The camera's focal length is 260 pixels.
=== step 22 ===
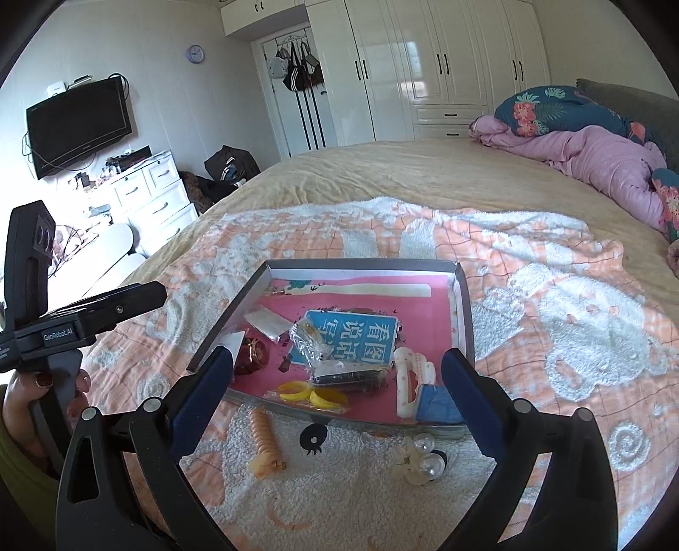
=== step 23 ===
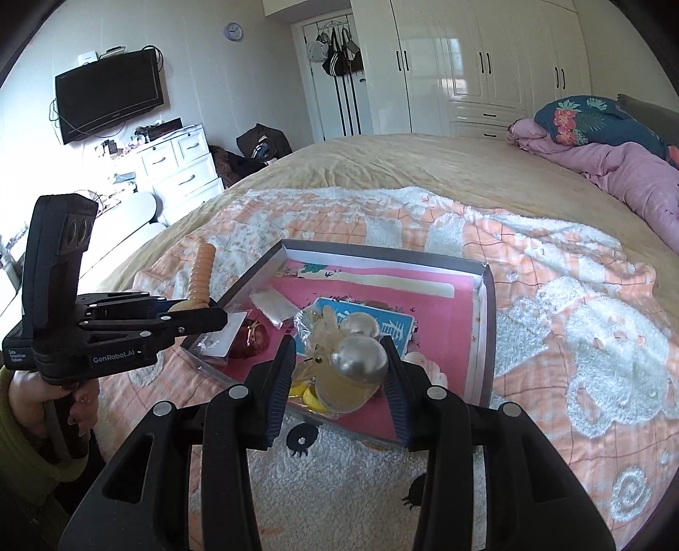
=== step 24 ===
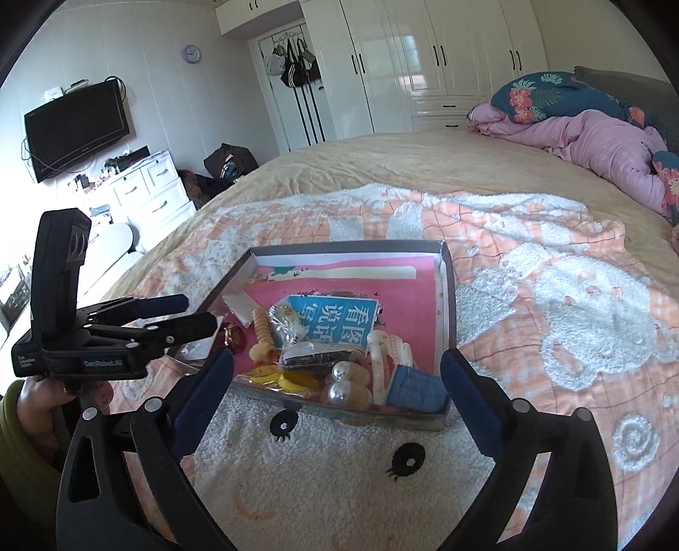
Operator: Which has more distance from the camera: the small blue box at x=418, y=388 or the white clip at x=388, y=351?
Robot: the white clip
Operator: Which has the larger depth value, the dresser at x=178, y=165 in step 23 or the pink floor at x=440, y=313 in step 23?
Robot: the dresser
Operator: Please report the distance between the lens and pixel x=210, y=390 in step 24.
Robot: 8.2 centimeters
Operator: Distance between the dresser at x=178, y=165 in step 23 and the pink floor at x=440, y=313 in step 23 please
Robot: 162.0 centimeters
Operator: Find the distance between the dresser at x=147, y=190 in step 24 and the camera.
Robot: 120.6 centimeters
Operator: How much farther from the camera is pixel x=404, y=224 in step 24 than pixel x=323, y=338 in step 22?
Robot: 11.6 centimeters
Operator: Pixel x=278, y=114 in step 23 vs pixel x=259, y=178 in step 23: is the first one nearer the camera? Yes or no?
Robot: no
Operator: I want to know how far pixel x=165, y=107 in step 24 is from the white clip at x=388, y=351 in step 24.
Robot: 238.2 centimeters
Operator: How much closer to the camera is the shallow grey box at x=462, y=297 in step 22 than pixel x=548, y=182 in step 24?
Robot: 21.4 centimeters
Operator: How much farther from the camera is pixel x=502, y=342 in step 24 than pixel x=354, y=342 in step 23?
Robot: 11.7 centimeters
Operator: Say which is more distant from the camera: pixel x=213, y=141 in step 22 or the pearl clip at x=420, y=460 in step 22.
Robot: pixel x=213, y=141 in step 22
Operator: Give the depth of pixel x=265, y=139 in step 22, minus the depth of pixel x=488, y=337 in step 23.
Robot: 265.1 centimeters
